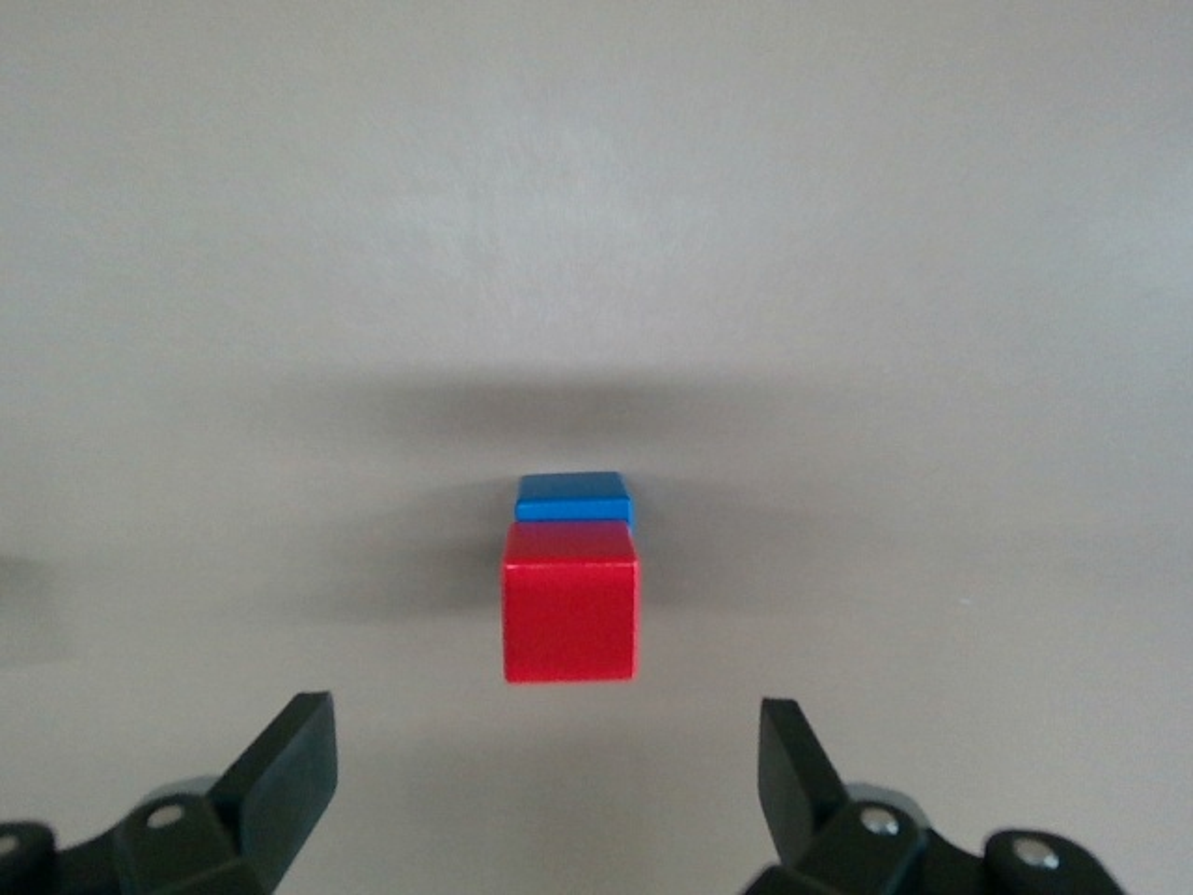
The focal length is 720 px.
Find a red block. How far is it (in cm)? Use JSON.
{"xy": [569, 601], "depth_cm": 25.9}
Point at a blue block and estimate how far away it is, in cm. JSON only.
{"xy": [573, 498], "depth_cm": 30.6}
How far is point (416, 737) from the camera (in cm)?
37.1
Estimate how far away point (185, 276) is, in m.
0.318
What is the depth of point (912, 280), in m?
0.341
